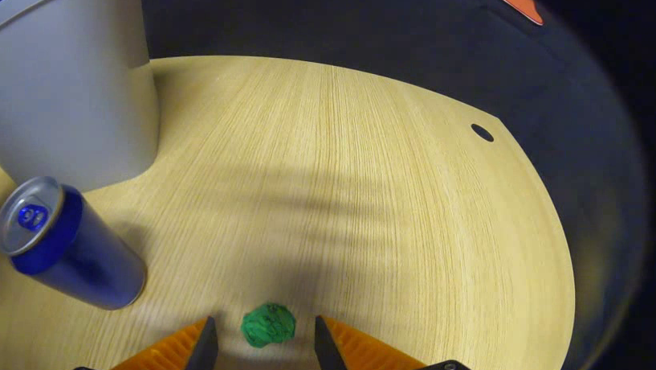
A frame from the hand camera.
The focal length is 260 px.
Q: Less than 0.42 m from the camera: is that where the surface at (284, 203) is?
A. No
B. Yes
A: B
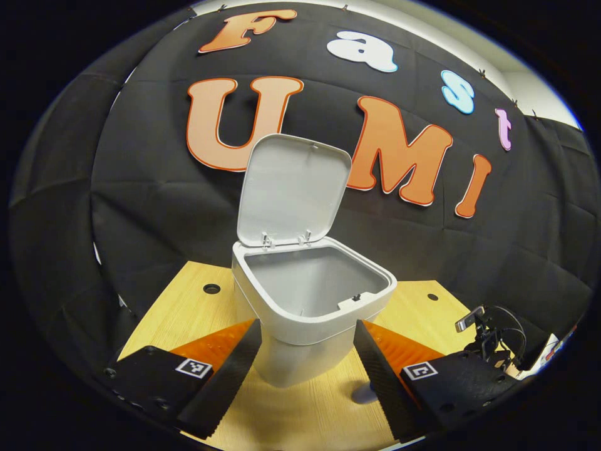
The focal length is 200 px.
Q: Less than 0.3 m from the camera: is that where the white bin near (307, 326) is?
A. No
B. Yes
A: B
